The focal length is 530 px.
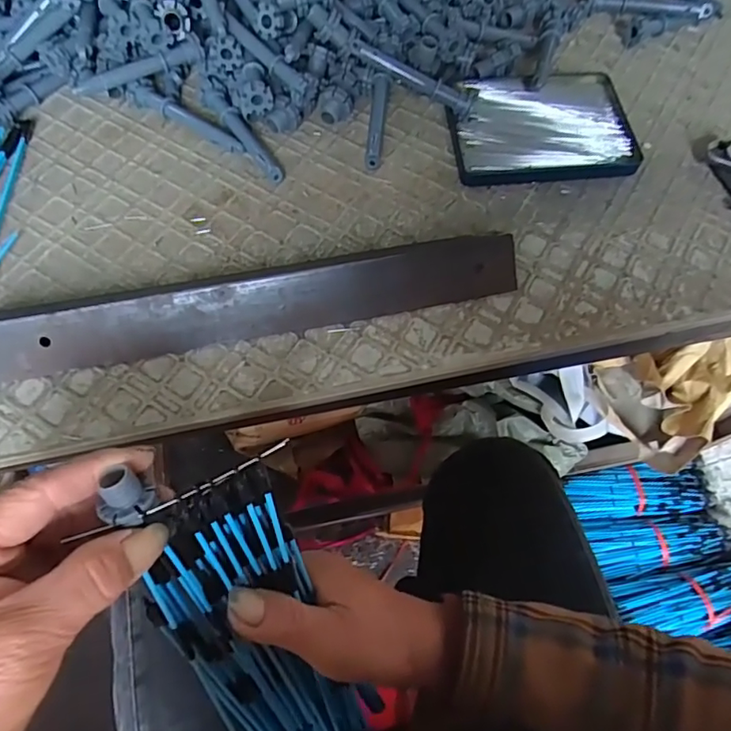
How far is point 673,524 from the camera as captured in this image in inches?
37.17

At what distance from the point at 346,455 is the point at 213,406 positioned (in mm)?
736

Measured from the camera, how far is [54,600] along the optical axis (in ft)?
0.603

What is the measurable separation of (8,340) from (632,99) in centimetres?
46.3

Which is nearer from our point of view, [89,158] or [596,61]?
[89,158]

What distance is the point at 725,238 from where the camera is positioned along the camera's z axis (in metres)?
0.361

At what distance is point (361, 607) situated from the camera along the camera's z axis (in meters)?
0.265

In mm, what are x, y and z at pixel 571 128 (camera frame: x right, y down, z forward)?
(152, -174, 391)

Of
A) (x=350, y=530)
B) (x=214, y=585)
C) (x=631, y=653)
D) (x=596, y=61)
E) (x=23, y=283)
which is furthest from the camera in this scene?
(x=350, y=530)

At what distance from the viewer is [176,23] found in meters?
0.374

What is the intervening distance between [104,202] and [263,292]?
142 mm

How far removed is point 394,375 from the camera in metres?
0.316

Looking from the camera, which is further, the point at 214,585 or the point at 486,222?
the point at 486,222

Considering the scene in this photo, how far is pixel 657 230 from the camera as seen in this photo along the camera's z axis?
36.4 cm

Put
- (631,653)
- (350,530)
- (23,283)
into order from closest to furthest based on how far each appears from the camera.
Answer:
1. (631,653)
2. (23,283)
3. (350,530)

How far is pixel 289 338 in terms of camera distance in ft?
1.064

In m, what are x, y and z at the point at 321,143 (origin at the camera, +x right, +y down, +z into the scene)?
(-0.032, -0.162, 0.389)

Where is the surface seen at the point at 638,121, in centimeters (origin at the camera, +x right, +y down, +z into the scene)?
(20.5, -18.4, 40.1)

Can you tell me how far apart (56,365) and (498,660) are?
288mm

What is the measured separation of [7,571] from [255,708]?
0.580 ft

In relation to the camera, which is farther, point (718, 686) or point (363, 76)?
point (363, 76)

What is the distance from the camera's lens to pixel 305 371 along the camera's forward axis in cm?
31.5

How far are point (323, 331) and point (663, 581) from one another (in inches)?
34.21
